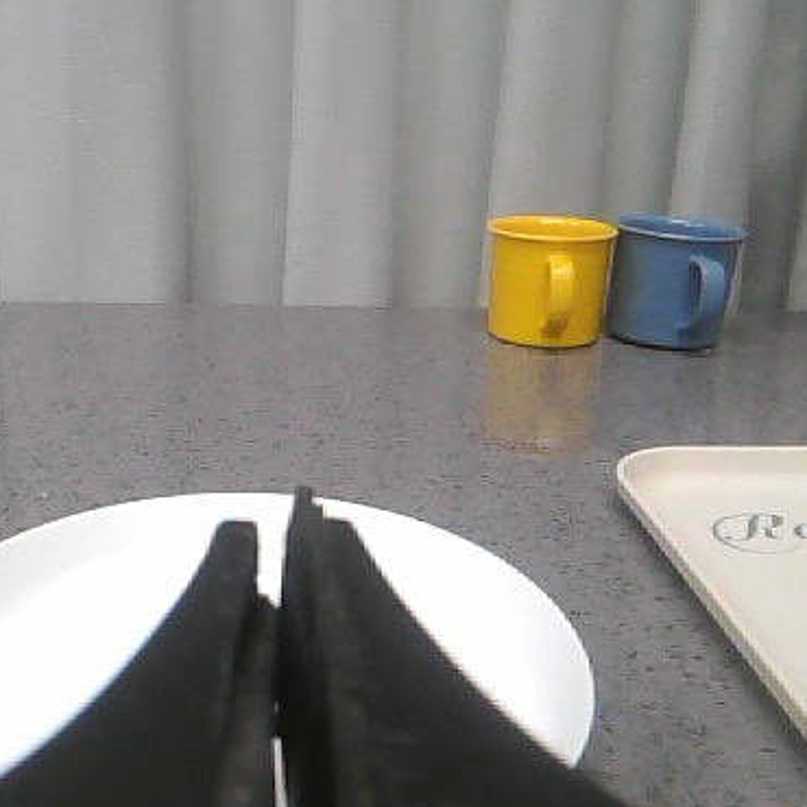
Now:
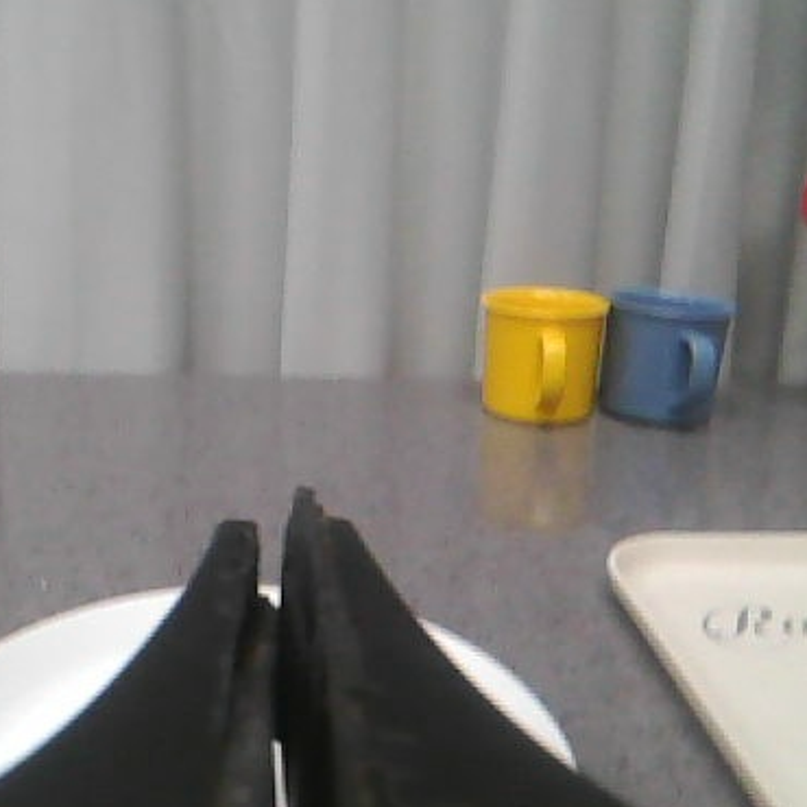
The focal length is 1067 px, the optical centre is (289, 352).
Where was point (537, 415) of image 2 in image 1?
[543, 338]
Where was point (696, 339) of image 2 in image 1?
[706, 262]
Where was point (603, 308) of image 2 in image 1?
[610, 233]
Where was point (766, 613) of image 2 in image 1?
[777, 521]
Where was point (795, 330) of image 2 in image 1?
[804, 259]
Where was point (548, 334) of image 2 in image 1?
[555, 260]
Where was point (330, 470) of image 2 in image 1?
[333, 390]
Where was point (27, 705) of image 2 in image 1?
[29, 600]
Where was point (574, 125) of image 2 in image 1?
[584, 48]
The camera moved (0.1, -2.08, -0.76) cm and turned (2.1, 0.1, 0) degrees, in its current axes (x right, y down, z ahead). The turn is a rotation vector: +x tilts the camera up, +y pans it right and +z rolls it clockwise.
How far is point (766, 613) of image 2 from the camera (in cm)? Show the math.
In image 1: (777, 521)
Lens distortion: small
Without the rotation = (777, 521) rotated by (-2.1, -0.1, 0) degrees = (778, 561)
Parallax in y = 561 − 613 = -52 px
Pixels from centre = 561 − 352 = 209 px
Depth = (focal length × move down − pixels from centre × move ahead) / parallax = (1067 × (-2.08) − 209 × (-0.76)) / (-52) = (-2219.36 − (-158.84)) / (-52) = -2060.52 / (-52) = 39.6 cm
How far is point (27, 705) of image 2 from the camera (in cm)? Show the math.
In image 1: (29, 600)
Lens distortion: small
Without the rotation = (29, 600) rotated by (-2.1, -0.1, 0) degrees = (25, 642)
Parallax in y = 642 − 705 = -63 px
Pixels from centre = 642 − 352 = 290 px
Depth = (focal length × move down − pixels from centre × move ahead) / parallax = (1067 × (-2.08) − 290 × (-0.76)) / (-63) = (-2219.36 − (-220.4)) / (-63) = -1998.96 / (-63) = 31.7 cm
